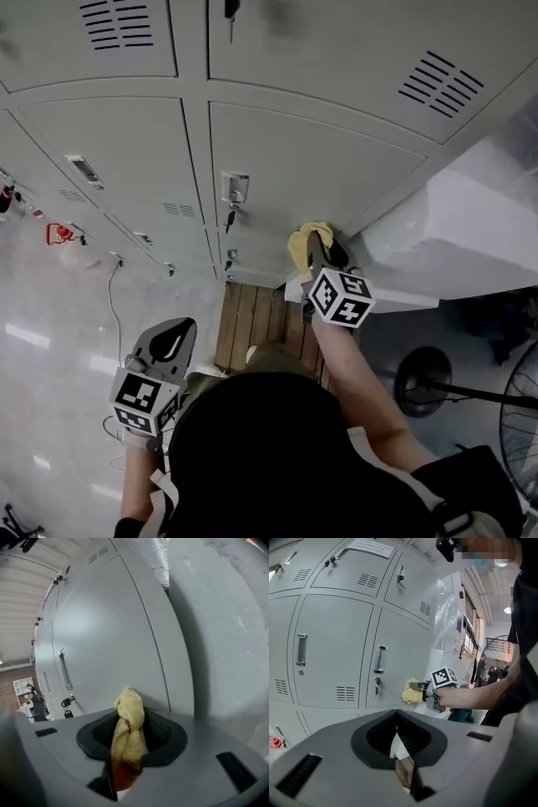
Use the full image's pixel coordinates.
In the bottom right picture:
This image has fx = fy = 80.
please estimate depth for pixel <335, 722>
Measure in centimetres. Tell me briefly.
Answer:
Along the camera's viewing axis, pixel <335, 722> is 24.7 cm out.
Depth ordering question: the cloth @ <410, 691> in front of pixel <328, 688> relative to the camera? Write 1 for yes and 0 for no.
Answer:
0
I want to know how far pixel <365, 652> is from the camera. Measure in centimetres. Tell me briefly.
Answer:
The z-distance from the camera to pixel <365, 652> is 25.7 cm.
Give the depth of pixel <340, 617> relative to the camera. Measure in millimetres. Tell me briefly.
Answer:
Looking through the camera, pixel <340, 617> is about 178 mm away.
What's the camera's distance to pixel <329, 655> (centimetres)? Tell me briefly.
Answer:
Measured from the camera, pixel <329, 655> is 19.0 cm away.
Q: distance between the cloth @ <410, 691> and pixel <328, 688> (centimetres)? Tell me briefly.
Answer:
The distance separating the cloth @ <410, 691> and pixel <328, 688> is roughly 34.1 cm.
